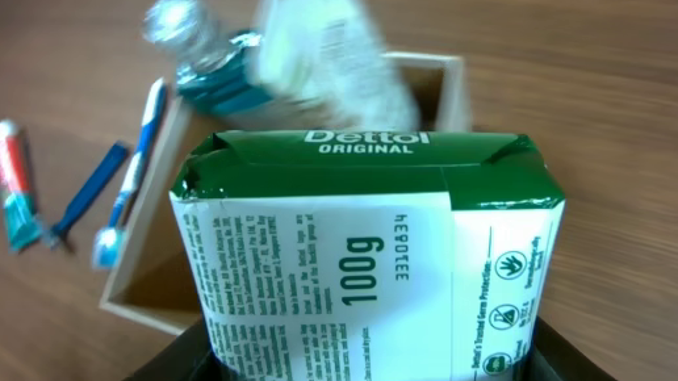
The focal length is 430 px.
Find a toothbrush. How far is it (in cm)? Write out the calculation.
Pixel: (111, 234)
Opposite edges: (100, 268), (158, 79)
Apparent size = sqrt((158 - 100)^2 + (268 - 79)^2) = 198 px
Actual size ≈ 18.7 cm
Distance from the camera = focal length * actual size / apparent size = 430 * 18.7 / 198 = 40.6 cm
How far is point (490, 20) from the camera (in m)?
0.362
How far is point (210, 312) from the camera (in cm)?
6.2
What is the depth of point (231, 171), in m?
0.058
